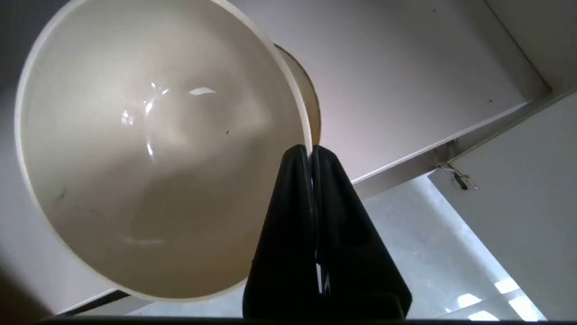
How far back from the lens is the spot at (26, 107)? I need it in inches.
5.4 in
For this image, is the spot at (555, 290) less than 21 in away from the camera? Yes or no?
Yes
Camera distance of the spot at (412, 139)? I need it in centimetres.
20.5 cm
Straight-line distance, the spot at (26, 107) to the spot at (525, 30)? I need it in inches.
10.3 in
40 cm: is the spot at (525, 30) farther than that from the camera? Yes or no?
No
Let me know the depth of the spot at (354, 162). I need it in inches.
8.4 in
